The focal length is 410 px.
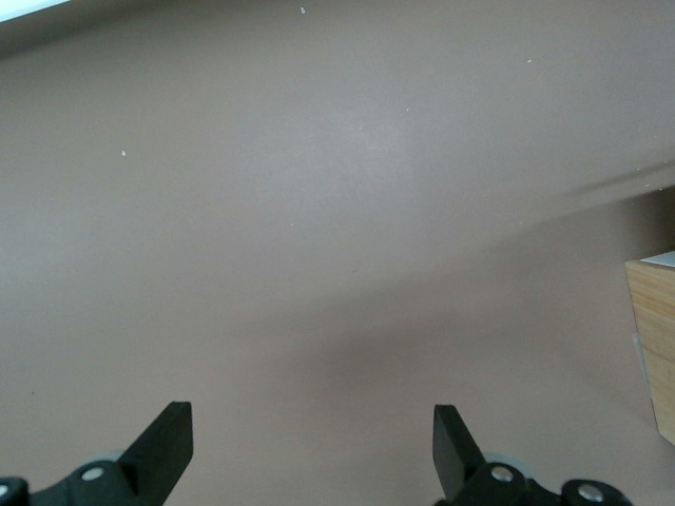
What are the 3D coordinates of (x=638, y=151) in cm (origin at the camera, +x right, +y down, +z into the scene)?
(38.8, -13.9, 52.8)

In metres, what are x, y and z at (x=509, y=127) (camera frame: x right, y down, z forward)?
(0.222, -0.172, 0.535)

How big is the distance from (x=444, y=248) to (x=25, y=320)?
24.54 inches

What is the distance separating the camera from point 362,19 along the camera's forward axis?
1.733ft

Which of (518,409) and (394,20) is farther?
(518,409)

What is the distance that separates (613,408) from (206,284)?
60.2cm

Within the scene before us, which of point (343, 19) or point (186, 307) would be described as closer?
point (343, 19)

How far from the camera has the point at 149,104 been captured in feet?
1.83

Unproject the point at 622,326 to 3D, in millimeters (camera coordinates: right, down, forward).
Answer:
(388, 95, 557)

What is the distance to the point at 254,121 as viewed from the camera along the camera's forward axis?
0.55 metres

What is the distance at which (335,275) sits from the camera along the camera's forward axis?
22.59 inches

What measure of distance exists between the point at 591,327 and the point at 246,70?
0.59 m

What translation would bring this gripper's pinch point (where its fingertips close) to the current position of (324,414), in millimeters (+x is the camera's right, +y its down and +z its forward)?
(-14, 169, 434)

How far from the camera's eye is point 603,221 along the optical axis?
21.38 inches

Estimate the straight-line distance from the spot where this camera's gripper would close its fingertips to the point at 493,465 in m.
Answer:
0.07

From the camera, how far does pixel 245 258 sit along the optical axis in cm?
57.8

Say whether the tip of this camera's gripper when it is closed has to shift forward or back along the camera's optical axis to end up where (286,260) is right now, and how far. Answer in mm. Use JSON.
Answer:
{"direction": "forward", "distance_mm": 411}

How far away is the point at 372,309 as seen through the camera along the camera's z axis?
57.8 cm

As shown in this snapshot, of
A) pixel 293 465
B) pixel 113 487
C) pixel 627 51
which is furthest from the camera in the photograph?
pixel 293 465

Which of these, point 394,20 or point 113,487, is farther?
point 394,20

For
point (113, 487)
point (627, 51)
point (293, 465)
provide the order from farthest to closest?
point (293, 465) > point (627, 51) > point (113, 487)

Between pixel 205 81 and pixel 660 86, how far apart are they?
1.942 ft

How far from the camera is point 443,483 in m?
0.14

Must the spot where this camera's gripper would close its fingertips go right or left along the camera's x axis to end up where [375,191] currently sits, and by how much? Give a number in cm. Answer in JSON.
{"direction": "right", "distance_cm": 5.8}

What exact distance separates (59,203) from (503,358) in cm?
67.0

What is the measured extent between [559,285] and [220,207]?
0.48 metres

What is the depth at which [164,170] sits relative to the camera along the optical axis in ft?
1.86
